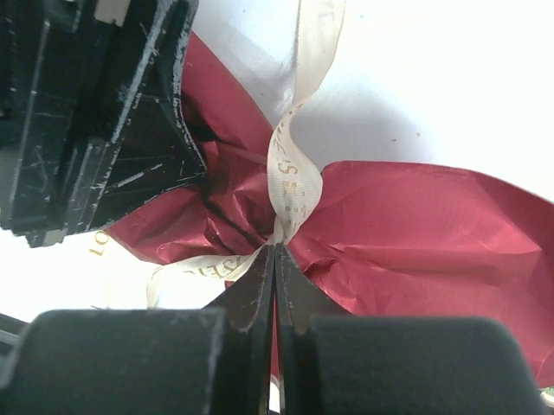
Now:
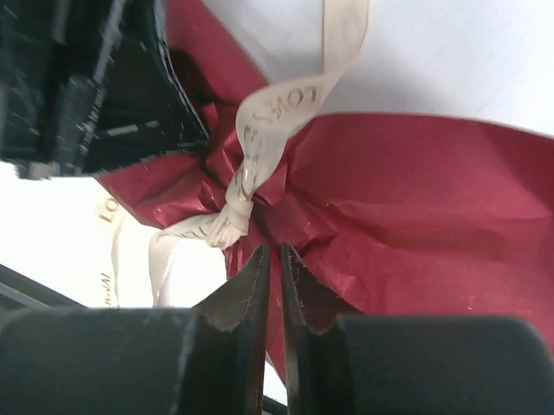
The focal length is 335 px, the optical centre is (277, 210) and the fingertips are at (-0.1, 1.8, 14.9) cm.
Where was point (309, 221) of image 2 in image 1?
[310, 249]
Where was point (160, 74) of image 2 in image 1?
[168, 122]
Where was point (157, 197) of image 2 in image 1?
[159, 235]
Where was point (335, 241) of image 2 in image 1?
[335, 266]
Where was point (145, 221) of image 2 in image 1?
[146, 258]
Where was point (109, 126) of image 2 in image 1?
[119, 179]
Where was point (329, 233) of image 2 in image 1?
[329, 257]
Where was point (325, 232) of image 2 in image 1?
[325, 257]
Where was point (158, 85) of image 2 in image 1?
[165, 130]
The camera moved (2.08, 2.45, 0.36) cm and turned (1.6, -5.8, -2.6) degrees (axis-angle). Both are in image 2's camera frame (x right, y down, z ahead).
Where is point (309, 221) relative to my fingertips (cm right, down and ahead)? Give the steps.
Match in image 1: (310, 249)
Lens distortion: small
With the camera's turn undone = (310, 249) rotated by (-1.6, 5.8, 2.6) degrees = (343, 261)
Disparity in y = 261 - 221 = 40 px
Pixels from centre = 261 - 210 = 51 px
Depth = (focal length * move down - pixels from centre * move ahead) / disparity = (335 * 2.45 - 51 * 0.36) / 40 = (820.75 - 18.36) / 40 = 802.39 / 40 = 20.1 cm
Right of the camera = (x - centre x) * depth / focal length = (309 - 277) * 20.1 / 335 = 1.9 cm
Down from the camera = (y - centre y) * depth / focal length = (221 - 210) * 20.1 / 335 = 0.7 cm
From the fingertips = (right, down, depth) - fingertips = (1.9, 0.7, 20.1) - (-0.1, 1.8, 14.9) = (2.0, -1.1, 5.2) cm
Is that point where the fingertips would close? no
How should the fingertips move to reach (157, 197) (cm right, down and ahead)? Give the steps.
Match in image 1: (159, 235)
Lens distortion: small
With the camera's turn undone = (159, 235) rotated by (-1.6, 5.8, 2.6) degrees = (195, 239)
Disparity in y = 239 - 197 = 42 px
Pixels from centre = 239 - 210 = 29 px
Depth = (focal length * move down - pixels from centre * move ahead) / disparity = (335 * 2.45 - 29 * 0.36) / 42 = (820.75 - 10.44) / 42 = 810.31 / 42 = 19.3 cm
Right of the camera = (x - centre x) * depth / focal length = (157 - 277) * 19.3 / 335 = -6.9 cm
Down from the camera = (y - centre y) * depth / focal length = (197 - 210) * 19.3 / 335 = -0.7 cm
From the fingertips = (right, down, depth) - fingertips = (-6.9, -0.7, 19.3) - (-0.1, 1.8, 14.9) = (-6.8, -2.5, 4.4) cm
Is that point where the fingertips would close? no
